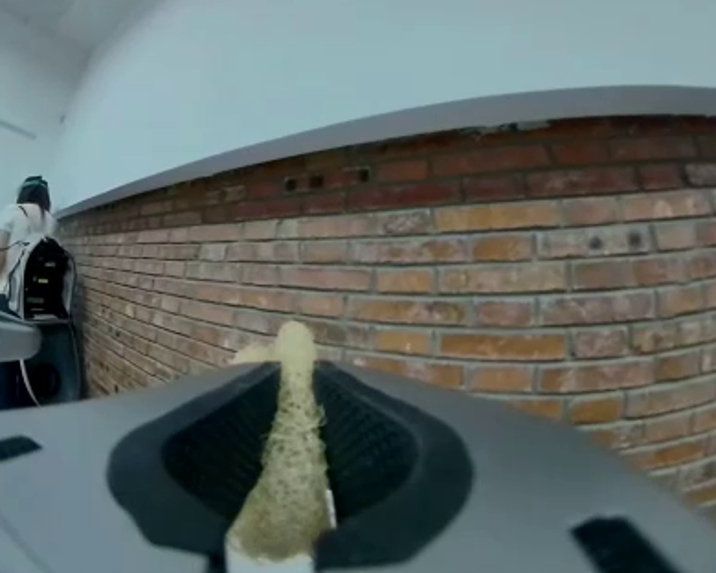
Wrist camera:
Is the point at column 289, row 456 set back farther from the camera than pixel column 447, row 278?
No
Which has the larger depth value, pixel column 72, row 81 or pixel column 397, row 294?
Pixel column 72, row 81
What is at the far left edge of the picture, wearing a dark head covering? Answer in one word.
Person
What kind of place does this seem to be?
It looks like an indoor space with exposed brickwork and a plain, pale upper wall.
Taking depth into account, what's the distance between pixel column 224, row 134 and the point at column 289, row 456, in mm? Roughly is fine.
680mm
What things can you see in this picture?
There is a brick wall with a pale wall above it, a person with a backpack-like pack, and a grey and black gripper with a yellowish, rough-textured finger.
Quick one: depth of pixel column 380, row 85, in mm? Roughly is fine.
428mm
